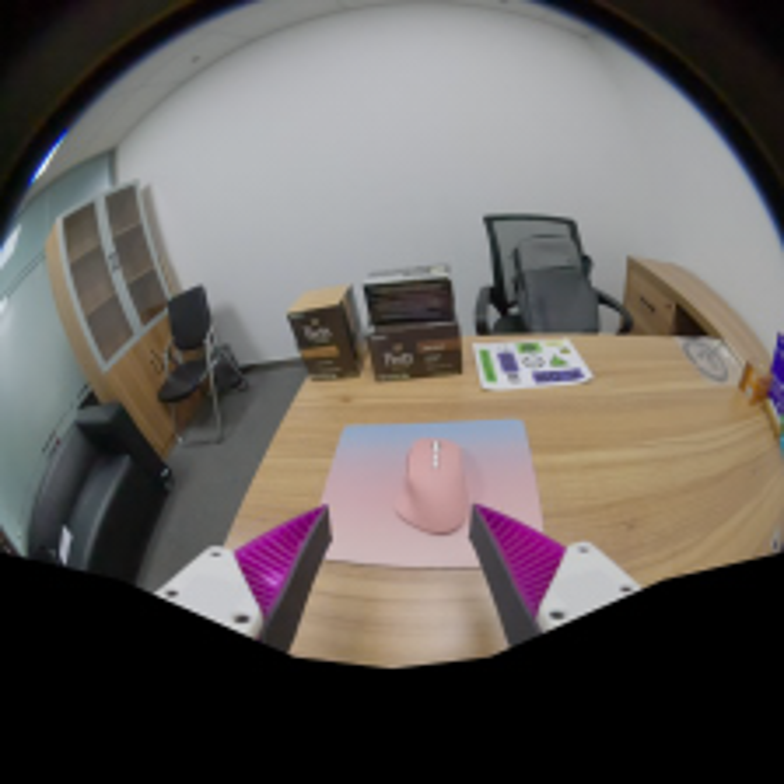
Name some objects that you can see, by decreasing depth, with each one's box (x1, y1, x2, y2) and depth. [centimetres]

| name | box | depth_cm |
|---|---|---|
| black office chair | [158, 287, 248, 444] | 161.1 |
| black office chair | [476, 214, 634, 336] | 98.3 |
| sticker sheet | [472, 340, 592, 392] | 50.2 |
| brown cardboard box | [287, 287, 364, 382] | 50.1 |
| brown cardboard box | [368, 322, 462, 382] | 48.7 |
| pink blue mouse pad | [322, 420, 542, 567] | 39.4 |
| pink computer mouse | [396, 438, 469, 536] | 30.9 |

